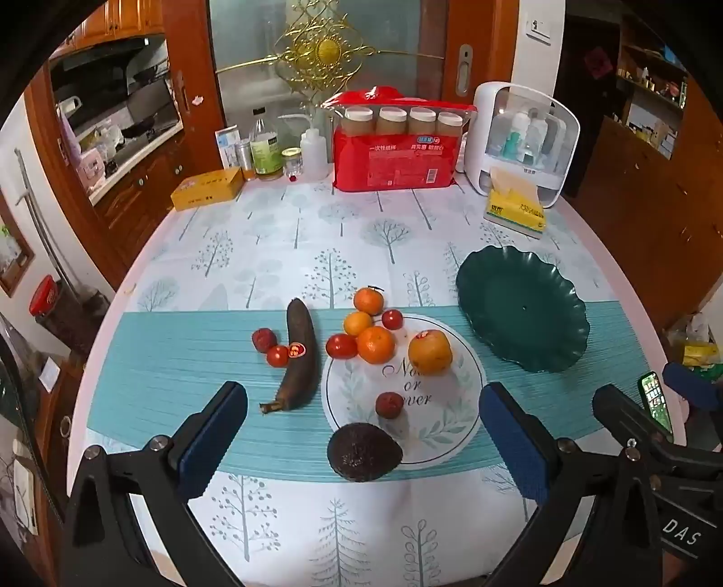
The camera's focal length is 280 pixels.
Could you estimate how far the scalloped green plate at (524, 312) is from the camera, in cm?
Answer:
about 37.1 cm
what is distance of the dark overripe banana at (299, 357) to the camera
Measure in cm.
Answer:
about 30.3 cm
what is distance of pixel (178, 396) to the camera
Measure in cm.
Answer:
about 29.5 cm
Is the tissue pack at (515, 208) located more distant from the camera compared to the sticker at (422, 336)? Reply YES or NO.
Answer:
YES
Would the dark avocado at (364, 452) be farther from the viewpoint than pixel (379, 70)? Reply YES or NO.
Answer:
NO
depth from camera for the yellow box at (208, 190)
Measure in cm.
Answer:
about 55.1 cm
